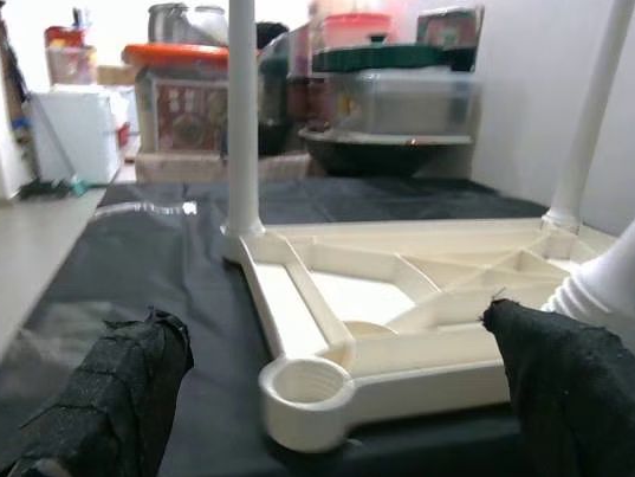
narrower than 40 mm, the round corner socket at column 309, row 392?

no

